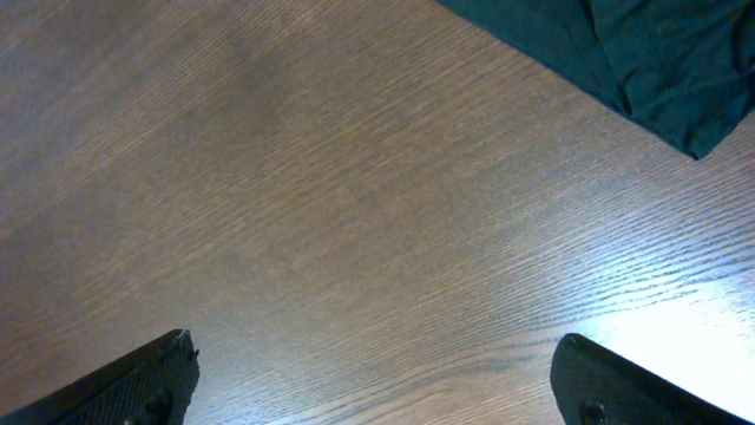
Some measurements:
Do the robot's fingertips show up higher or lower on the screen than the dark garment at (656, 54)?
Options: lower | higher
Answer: lower
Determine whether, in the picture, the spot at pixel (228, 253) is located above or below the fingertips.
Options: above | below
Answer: above
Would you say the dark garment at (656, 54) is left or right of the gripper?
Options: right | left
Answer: right
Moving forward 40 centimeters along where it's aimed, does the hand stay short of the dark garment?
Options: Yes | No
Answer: No
